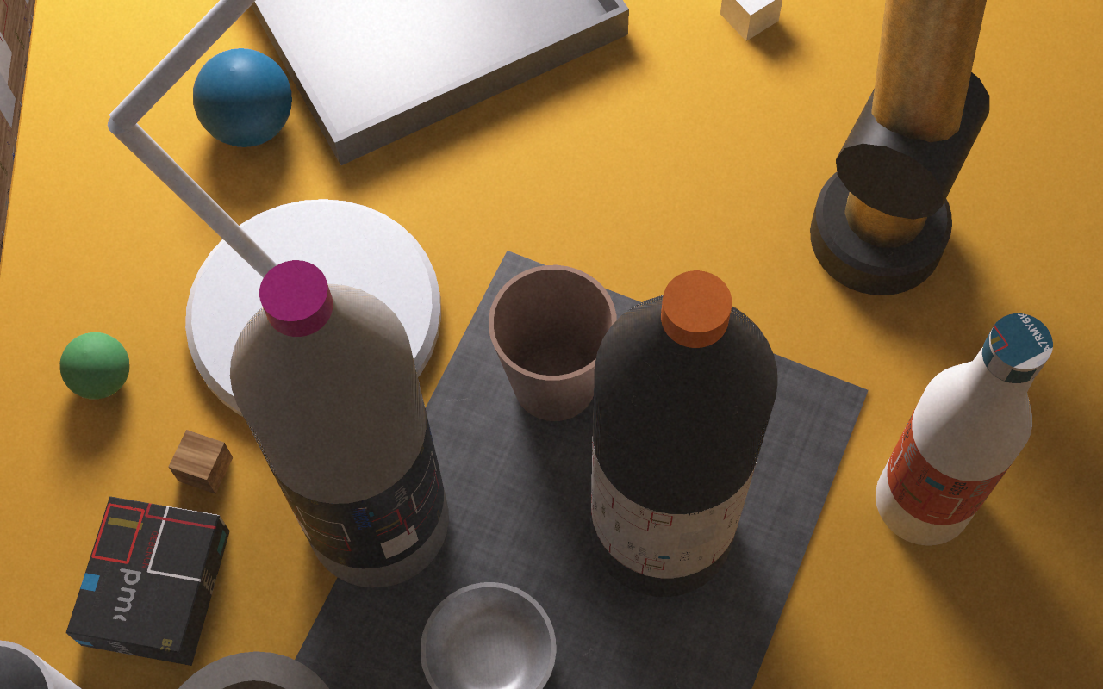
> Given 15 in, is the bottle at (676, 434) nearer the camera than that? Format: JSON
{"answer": false}
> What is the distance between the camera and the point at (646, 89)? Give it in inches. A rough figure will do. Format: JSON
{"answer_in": 43}
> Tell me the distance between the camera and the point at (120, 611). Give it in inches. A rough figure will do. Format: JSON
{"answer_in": 35}
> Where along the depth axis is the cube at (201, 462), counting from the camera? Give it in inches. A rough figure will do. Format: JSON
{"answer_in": 37}
